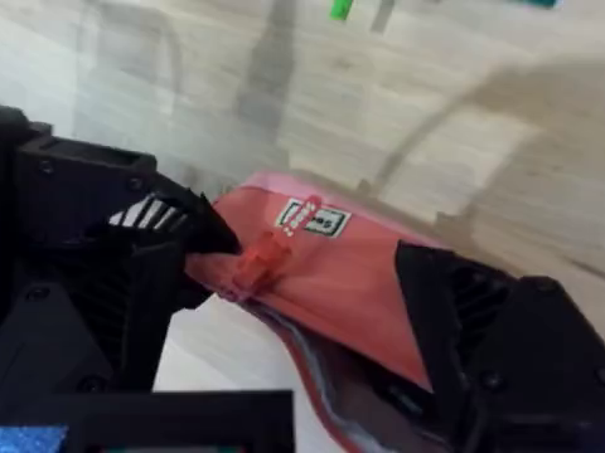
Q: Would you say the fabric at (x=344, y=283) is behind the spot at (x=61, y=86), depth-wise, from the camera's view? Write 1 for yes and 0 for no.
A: 0
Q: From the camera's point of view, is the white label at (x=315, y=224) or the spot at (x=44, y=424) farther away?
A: the white label at (x=315, y=224)
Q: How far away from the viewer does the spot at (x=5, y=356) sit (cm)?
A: about 11.6 cm
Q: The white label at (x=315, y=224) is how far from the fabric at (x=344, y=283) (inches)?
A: about 1.4 in
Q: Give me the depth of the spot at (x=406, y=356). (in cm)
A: about 20.5 cm
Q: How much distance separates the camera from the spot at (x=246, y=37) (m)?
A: about 0.299 m
